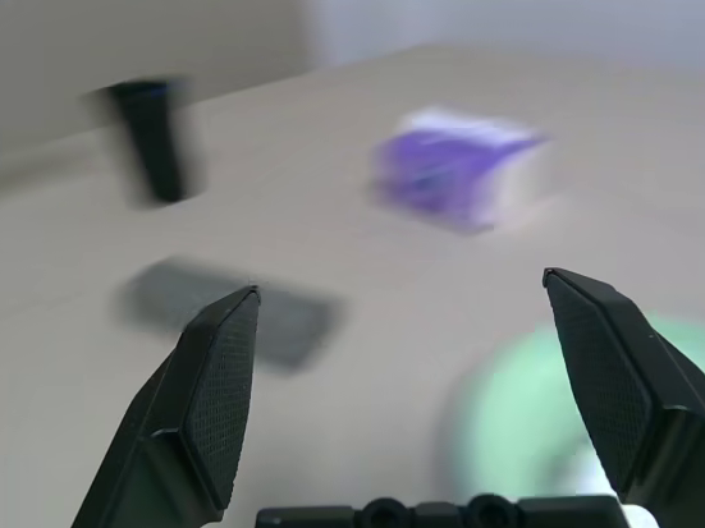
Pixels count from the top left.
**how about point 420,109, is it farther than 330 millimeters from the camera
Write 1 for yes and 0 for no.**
1

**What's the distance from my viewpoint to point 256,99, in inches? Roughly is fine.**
35 inches

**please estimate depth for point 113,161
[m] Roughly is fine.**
0.68 meters

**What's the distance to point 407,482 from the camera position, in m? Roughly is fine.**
0.26 meters

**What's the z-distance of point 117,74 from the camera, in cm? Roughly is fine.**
109 centimeters

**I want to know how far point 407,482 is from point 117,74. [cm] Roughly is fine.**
112 centimeters

